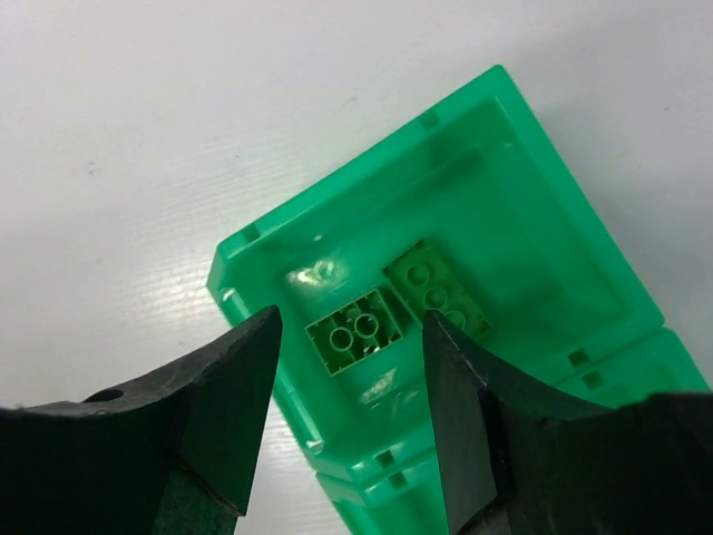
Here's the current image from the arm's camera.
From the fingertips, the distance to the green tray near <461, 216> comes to 11.9 centimeters.
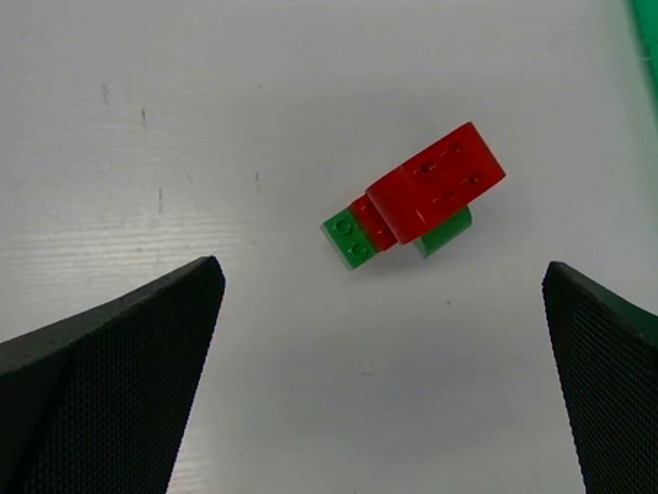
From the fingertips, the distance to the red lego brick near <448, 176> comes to 11.8 centimeters.
